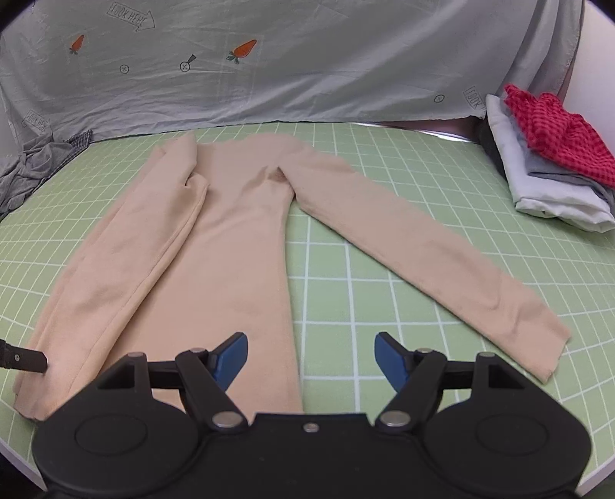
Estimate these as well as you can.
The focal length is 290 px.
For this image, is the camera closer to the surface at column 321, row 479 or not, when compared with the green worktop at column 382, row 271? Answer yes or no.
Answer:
yes
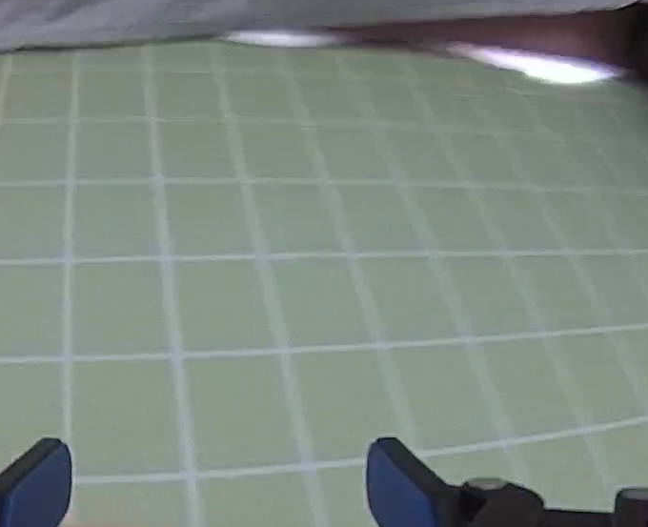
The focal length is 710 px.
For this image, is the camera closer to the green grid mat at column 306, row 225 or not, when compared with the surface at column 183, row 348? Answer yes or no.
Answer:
no
